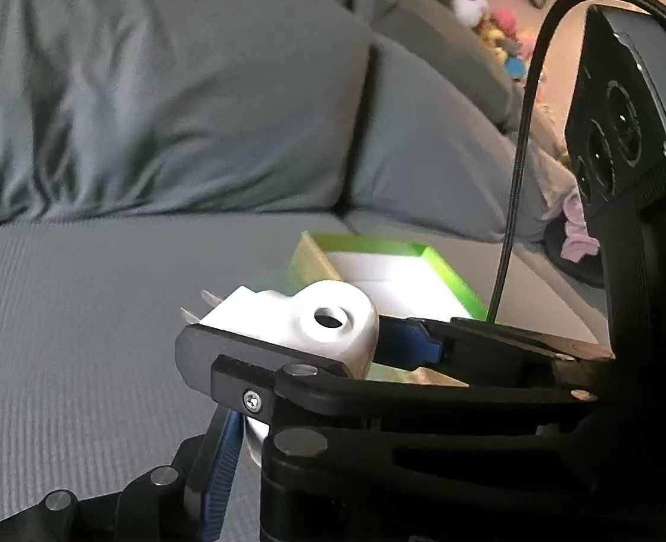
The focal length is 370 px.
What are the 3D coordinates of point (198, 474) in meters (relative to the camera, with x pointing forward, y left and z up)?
(0.070, 0.030, -0.045)

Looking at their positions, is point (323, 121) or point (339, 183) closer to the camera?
point (323, 121)

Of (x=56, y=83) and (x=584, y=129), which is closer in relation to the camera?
(x=584, y=129)

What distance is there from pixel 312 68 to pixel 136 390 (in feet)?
1.474

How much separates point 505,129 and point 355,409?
4.320 feet

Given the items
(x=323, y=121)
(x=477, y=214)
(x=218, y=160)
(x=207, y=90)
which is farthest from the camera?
(x=477, y=214)

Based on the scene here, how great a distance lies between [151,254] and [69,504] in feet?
1.167

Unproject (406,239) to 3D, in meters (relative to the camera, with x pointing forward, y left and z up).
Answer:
(0.687, -0.139, 0.060)

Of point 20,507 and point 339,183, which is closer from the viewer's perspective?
point 20,507

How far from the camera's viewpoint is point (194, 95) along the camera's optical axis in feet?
1.221

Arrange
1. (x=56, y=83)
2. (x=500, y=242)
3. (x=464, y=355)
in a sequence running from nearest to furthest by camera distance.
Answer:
(x=464, y=355), (x=56, y=83), (x=500, y=242)

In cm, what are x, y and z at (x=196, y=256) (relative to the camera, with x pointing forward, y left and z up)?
(39.8, 15.4, 1.8)

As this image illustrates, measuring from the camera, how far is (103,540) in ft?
0.166

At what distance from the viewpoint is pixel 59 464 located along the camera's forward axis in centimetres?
16.6

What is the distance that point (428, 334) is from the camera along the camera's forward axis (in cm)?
12.9

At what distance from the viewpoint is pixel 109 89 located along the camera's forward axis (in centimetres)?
31.6

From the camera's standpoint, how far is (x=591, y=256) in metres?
1.246

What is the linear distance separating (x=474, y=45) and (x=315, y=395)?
3.603ft

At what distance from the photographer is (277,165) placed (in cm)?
49.3

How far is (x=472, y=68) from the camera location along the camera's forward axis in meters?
0.853

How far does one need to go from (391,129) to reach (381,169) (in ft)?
0.252

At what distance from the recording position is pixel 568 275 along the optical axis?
1270 mm

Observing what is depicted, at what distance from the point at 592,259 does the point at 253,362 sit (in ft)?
5.224
